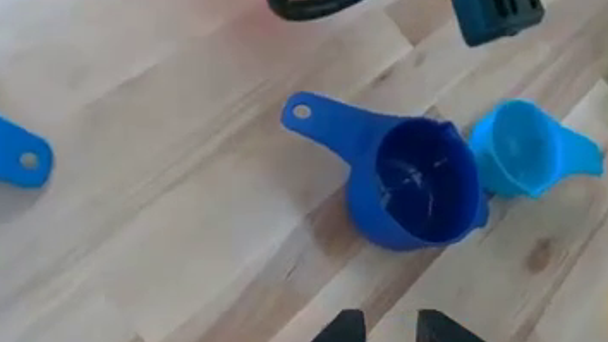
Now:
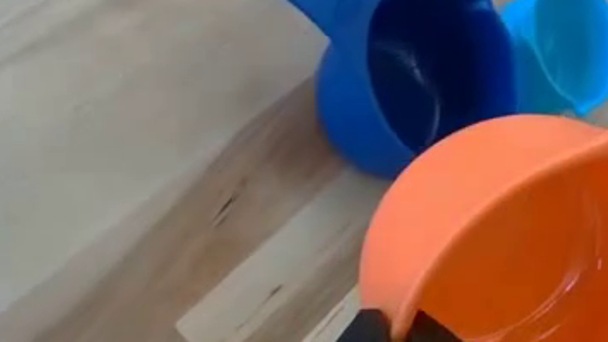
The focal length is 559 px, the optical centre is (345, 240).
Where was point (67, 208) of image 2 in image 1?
[198, 276]
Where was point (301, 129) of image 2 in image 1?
[338, 219]
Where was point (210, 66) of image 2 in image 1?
[279, 183]
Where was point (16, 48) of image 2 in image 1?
[170, 183]
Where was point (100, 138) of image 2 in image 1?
[216, 232]
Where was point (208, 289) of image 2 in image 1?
[282, 325]
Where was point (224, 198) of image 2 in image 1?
[290, 266]
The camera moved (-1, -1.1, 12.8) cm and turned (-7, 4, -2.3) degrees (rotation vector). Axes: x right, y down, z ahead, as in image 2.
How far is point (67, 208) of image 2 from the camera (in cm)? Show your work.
Match in image 1: (198, 276)
Lens distortion: small
Corrected for the turn = (198, 276) rotated by (7, -4, 2.3) degrees = (155, 201)
Shift in x = 155 - 67 = 88 px
Pixels from centre = 155 - 345 = -190 px
Depth = (focal length × move right - pixels from centre × move ahead) / shift = (559 × (-1) - (-190) × 12.8) / 88 = (-559 - (-2432)) / 88 = 1873 / 88 = 21.3 cm
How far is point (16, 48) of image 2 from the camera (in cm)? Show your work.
Match in image 1: (170, 183)
Lens distortion: small
Corrected for the turn = (170, 183) rotated by (7, -4, 2.3) degrees = (126, 102)
Shift in x = 126 - 16 = 110 px
Pixels from centre = 126 - 345 = -219 px
Depth = (focal length × move right - pixels from centre × move ahead) / shift = (559 × (-1) - (-219) × 12.8) / 110 = (-559 - (-2803.2)) / 110 = 2244.2 / 110 = 20.4 cm
